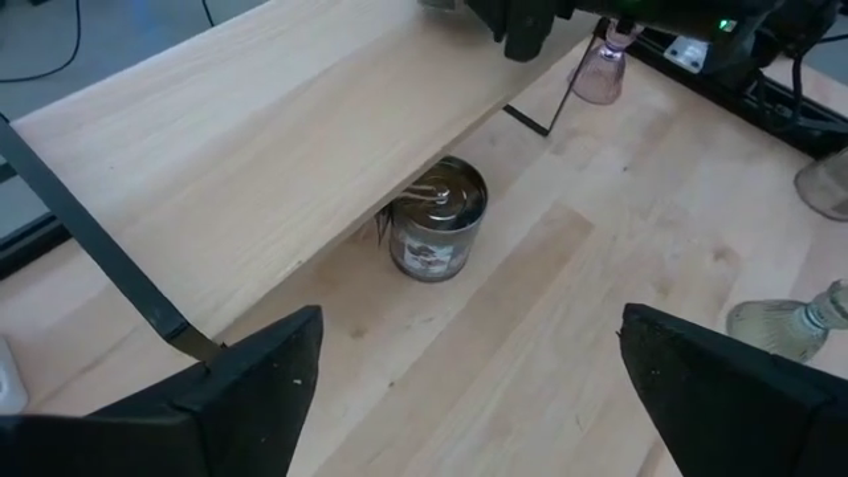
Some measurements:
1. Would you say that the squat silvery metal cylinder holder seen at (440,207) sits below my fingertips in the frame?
no
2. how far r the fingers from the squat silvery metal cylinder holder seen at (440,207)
22.6 cm
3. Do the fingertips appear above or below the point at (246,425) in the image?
above
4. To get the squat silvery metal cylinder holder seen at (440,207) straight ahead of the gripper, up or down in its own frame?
down
